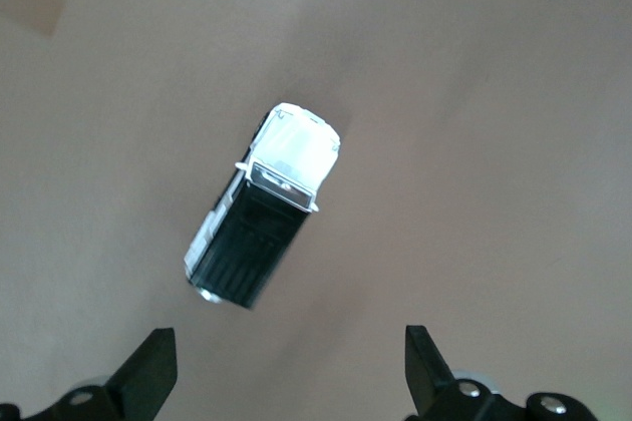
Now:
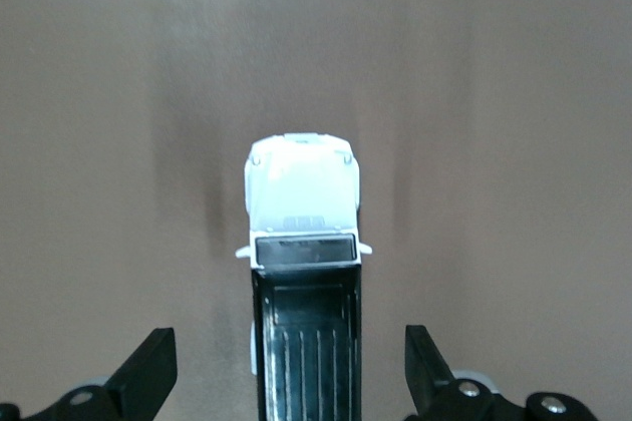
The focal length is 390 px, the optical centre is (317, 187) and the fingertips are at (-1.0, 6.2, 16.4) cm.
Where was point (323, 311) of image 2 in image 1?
[272, 228]
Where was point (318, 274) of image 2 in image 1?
[283, 204]
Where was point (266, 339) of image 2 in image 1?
[226, 224]
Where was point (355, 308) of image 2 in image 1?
[292, 237]
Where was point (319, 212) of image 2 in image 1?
[300, 168]
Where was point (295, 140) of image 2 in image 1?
[310, 117]
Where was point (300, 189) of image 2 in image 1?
[297, 149]
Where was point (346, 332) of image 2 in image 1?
[279, 248]
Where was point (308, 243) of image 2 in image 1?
[283, 183]
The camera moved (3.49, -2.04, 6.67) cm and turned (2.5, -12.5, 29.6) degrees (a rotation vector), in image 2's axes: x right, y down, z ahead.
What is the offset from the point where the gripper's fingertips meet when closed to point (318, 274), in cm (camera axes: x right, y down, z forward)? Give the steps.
In image 1: (283, 204)
Lens distortion: small
With the camera's turn undone = (283, 204) rotated by (-2.5, 12.5, -29.6) degrees = (382, 214)
Disparity in x = 382 − 318 = 64 px
Pixels from centre = 382 − 317 = 65 px
Depth = (focal length × move right − pixels from centre × move ahead) / disparity = (390 × 3.49 − 65 × 6.67) / 64 = (1361.1 − 433.55) / 64 = 927.55 / 64 = 14.5 cm
Right of the camera = (x − centre x) × depth / focal length = (318 − 317) × 14.5 / 390 = 0.0 cm
Down from the camera = (y − centre y) × depth / focal length = (274 − 187) × 14.5 / 390 = 3.2 cm
From the fingertips = (right, down, depth) − fingertips = (0.0, 3.2, 14.5) − (-1.0, 6.2, 16.4) = (1.0, -3.0, -1.9) cm
If I closed now, would that point be between the fingertips? no
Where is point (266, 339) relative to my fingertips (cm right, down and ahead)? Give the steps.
In image 1: (226, 224)
Lens distortion: small
With the camera's turn undone = (226, 224) rotated by (-2.5, 12.5, -29.6) degrees = (343, 258)
Disparity in y = 258 − 339 = -81 px
Pixels from centre = 258 − 187 = 71 px
Depth = (focal length × move down − pixels from centre × move ahead) / disparity = (390 × (-2.04) − 71 × 6.67) / (-81) = (-795.6 − 473.57) / (-81) = -1269.17 / (-81) = 15.7 cm
Right of the camera = (x − centre x) × depth / focal length = (266 − 317) × 15.7 / 390 = -2.1 cm
Down from the camera = (y − centre y) × depth / focal length = (339 − 187) × 15.7 / 390 = 6.1 cm
From the fingertips = (right, down, depth) − fingertips = (-2.1, 6.1, 15.7) − (-1.0, 6.2, 16.4) = (-1.1, -0.1, -0.7) cm
If I closed now, would that point be between the fingertips? yes
